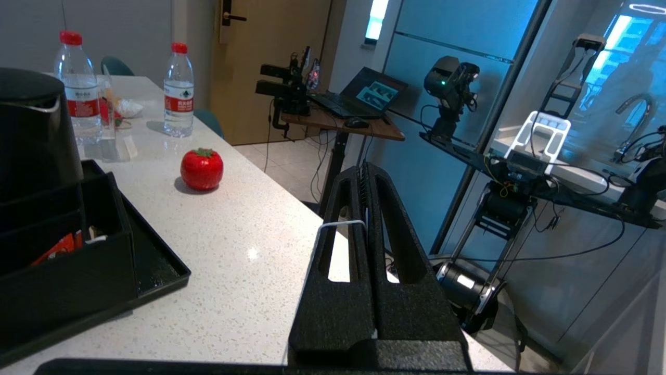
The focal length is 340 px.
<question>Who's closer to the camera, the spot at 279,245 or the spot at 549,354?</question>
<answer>The spot at 279,245</answer>
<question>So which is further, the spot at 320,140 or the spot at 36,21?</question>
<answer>The spot at 320,140</answer>
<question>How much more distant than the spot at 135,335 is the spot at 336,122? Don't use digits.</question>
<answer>One hundred centimetres</answer>
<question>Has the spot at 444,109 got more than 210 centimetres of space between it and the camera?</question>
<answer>No</answer>
